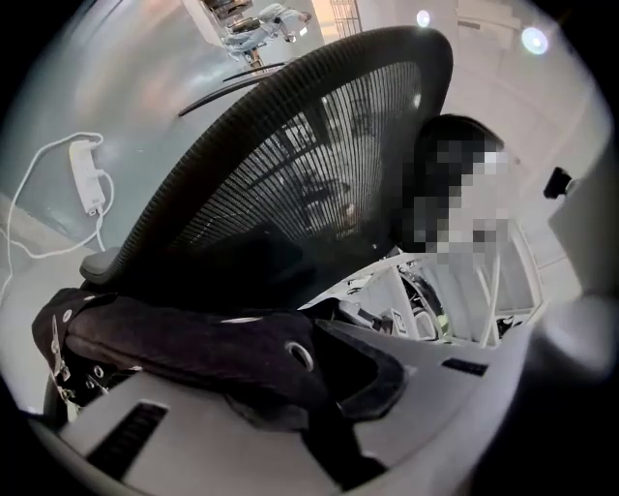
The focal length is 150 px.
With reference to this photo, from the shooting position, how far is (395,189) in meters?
0.215

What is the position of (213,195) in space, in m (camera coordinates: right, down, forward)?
(-0.075, -0.042, 0.101)

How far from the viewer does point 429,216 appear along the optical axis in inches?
11.18

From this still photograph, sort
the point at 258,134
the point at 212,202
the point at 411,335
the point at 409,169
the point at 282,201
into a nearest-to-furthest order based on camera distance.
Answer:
the point at 258,134
the point at 212,202
the point at 282,201
the point at 409,169
the point at 411,335

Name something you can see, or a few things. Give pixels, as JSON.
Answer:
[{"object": "metal eyelet", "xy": [300, 356]}]

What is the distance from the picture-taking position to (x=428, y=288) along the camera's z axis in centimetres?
60.3

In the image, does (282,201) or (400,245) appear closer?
(282,201)

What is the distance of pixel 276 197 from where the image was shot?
0.135 m

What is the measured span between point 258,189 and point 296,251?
118mm

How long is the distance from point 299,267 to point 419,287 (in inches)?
26.49

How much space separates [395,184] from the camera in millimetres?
204

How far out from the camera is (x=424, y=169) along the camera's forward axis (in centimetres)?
17.9

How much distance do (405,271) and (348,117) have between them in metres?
0.774

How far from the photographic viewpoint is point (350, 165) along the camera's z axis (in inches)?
5.68

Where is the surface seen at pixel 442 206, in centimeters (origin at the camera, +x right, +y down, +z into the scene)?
(30.3, -9.3, 25.6)

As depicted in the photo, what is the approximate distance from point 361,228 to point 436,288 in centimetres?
105.2

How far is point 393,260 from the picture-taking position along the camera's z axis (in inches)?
20.87

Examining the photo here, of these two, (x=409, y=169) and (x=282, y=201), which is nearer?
(x=282, y=201)
